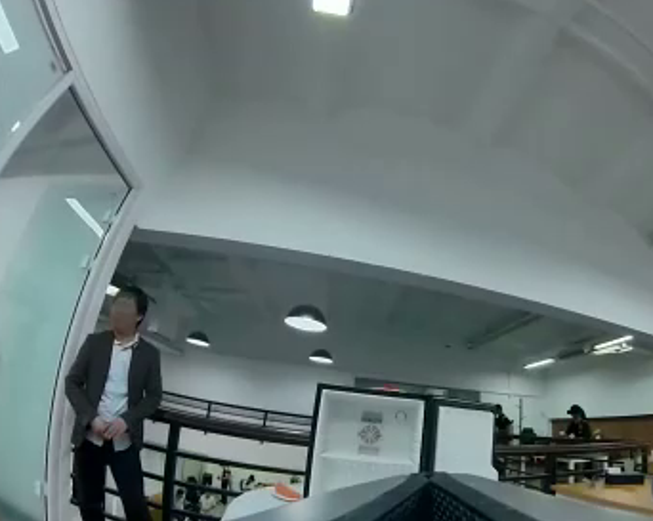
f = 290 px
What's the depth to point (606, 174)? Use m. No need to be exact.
About 2.12 meters.
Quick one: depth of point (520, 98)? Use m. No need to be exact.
2.04 meters, roughly.
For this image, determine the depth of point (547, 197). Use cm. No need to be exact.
It's 234 centimeters away.
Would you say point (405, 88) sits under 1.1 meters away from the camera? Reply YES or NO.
NO
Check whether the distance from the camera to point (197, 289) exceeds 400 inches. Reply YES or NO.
NO
